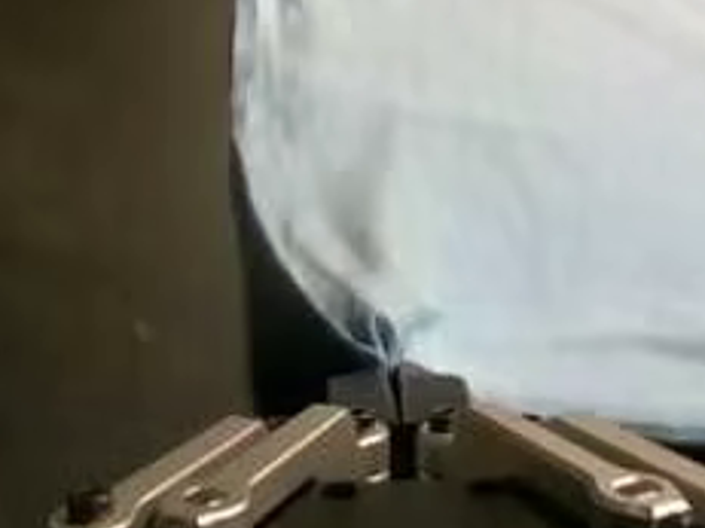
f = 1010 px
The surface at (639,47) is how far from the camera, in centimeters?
Approximately 43.6 centimeters

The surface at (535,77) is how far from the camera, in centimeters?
Approximately 39.3 centimeters

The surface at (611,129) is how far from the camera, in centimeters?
Approximately 37.4 centimeters

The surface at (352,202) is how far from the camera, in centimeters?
Approximately 30.3 centimeters

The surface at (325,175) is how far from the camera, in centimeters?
Approximately 31.2 centimeters

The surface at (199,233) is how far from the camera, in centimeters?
Approximately 28.0 centimeters

